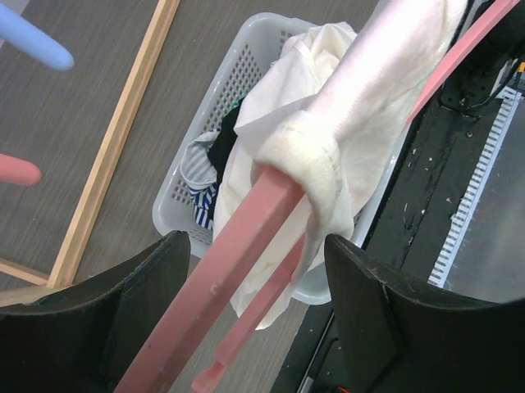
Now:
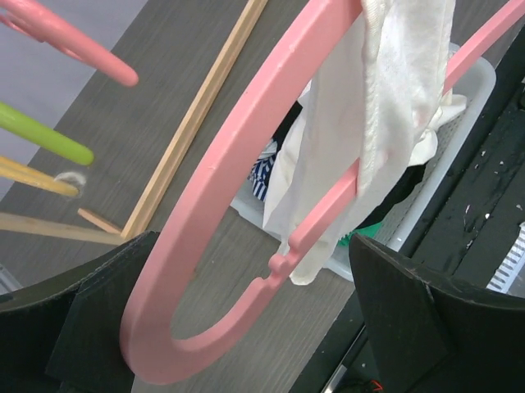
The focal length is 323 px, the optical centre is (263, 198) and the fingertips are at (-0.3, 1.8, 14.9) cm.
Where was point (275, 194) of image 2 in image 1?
[221, 227]
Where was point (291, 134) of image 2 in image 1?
[232, 166]
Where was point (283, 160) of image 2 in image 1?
[226, 194]
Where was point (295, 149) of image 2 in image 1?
[239, 183]
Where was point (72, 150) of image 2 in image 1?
out of view
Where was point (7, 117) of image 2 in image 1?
out of view
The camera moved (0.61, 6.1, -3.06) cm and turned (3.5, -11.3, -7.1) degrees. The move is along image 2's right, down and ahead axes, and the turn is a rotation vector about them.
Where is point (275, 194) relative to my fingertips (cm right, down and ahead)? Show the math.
Same point in image 1: (221, 227)
Lens distortion: small
Corrected for the turn = (221, 227) rotated by (-3.5, 11.3, 7.1) degrees = (280, 245)
Parallax in y = 245 - 194 = 51 px
Pixels from centre = 245 - 198 = 47 px
Depth = (focal length * move down - pixels from centre * move ahead) / parallax = (323 * 6.1 - 47 * (-3.06)) / 51 = (1970.3 - (-143.82)) / 51 = 2114.12 / 51 = 41.5 cm
Right of the camera = (x - centre x) * depth / focal length = (275 - 263) * 41.5 / 323 = 1.5 cm
Down from the camera = (y - centre y) * depth / focal length = (194 - 198) * 41.5 / 323 = -0.5 cm
Offset = (right, down, depth) - fingertips = (1.5, -0.5, 41.5) - (-0.3, 1.8, 14.9) = (1.8, -2.3, 26.6) cm
Would the fingertips close on that exact spot? no
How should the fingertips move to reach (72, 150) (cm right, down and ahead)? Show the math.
Same point in image 1: out of view, so can't triangulate
Estimated depth: about 17.1 cm
Right of the camera = (x - centre x) * depth / focal length = (72 - 263) * 17.1 / 323 = -10.1 cm
Down from the camera = (y - centre y) * depth / focal length = (150 - 198) * 17.1 / 323 = -2.5 cm
Offset = (right, down, depth) - fingertips = (-10.1, -2.5, 17.1) - (-0.3, 1.8, 14.9) = (-9.8, -4.3, 2.2) cm
Would the fingertips close on that exact spot? no
